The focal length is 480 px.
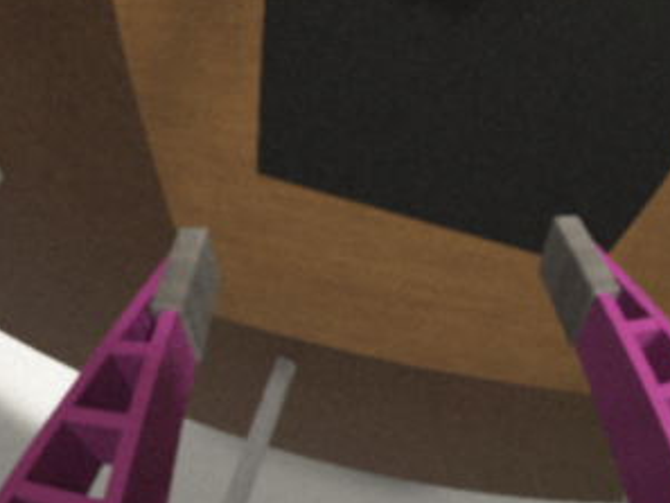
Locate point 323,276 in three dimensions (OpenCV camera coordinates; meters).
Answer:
(-0.015, 0.032, 0.628)

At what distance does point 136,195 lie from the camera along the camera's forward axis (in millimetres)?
1824

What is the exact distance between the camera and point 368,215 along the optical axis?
0.517 metres

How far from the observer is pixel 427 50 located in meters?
0.352

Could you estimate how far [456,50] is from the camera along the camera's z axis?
0.345 m

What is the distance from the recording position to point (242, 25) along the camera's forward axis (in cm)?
37.7

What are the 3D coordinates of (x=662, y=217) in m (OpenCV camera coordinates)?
(0.331, -0.024, 0.409)

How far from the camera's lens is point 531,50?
326mm

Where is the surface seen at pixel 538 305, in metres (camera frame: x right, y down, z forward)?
(0.251, 0.073, 0.563)

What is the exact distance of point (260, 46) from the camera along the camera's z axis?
389 mm

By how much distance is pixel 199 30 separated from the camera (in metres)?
0.390

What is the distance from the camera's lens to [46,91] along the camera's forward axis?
1508 millimetres
